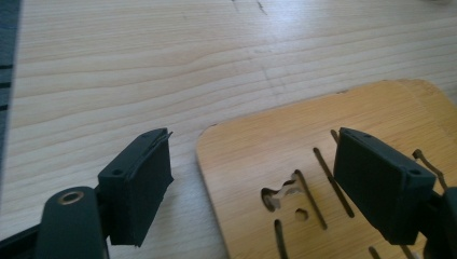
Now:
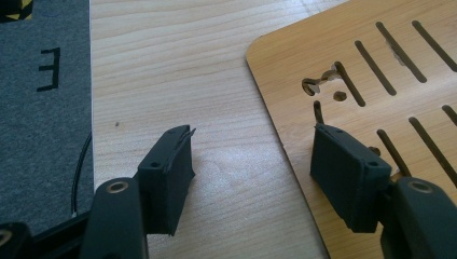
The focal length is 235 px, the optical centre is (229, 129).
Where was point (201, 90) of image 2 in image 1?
hidden
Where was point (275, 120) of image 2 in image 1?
[228, 243]
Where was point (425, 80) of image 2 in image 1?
hidden
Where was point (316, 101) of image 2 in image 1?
[276, 220]
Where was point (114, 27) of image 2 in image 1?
[40, 109]
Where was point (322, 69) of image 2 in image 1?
[282, 178]
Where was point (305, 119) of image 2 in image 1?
[265, 244]
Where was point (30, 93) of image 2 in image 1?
out of view
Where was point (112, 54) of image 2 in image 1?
[32, 148]
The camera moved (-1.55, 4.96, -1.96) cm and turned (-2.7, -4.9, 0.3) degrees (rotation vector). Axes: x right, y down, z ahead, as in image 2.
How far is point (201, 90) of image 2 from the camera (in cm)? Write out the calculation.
Same point in image 1: hidden, so can't triangulate
Depth ≈ 13.2 cm
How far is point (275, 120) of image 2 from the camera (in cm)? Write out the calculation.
Same point in image 1: (228, 243)
Lens distortion: small
Corrected for the turn = (228, 243) rotated by (2.7, 4.9, -0.3) degrees = (249, 230)
Disparity in y = 230 - 120 = 110 px
Pixels from centre = 230 - 129 = 101 px
Depth = (focal length × move down - pixels from centre × move ahead) / disparity = (235 × 4.96 - 101 × (-1.96)) / 110 = (1165.6 - (-197.96)) / 110 = 1363.56 / 110 = 12.4 cm
